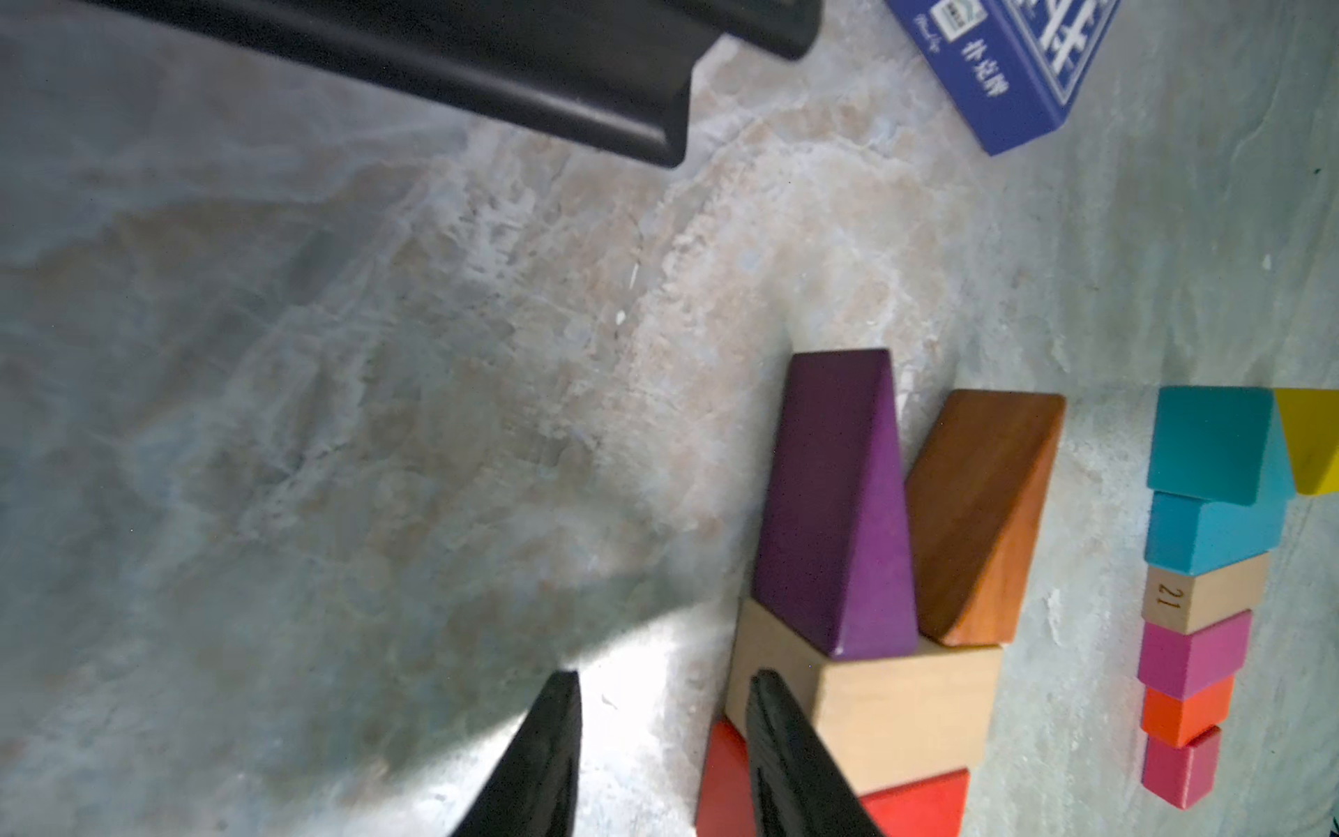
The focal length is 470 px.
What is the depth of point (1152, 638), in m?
0.205
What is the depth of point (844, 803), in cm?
6.2
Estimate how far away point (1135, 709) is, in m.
0.214
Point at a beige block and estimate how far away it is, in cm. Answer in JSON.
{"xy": [906, 709], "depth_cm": 10.2}
